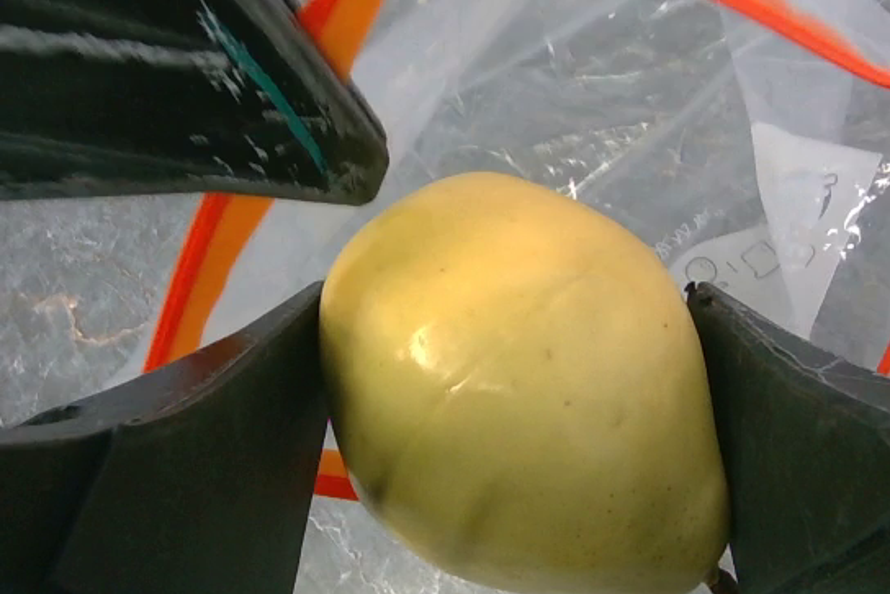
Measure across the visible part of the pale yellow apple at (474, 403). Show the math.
Real size ≈ 6.8 cm
Edges: (334, 428), (703, 363)
Size in the image = √((703 − 334)² + (428 − 363)²) = 375 px
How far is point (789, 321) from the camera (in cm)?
28.5
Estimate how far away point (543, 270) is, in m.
0.107
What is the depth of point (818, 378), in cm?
8.9
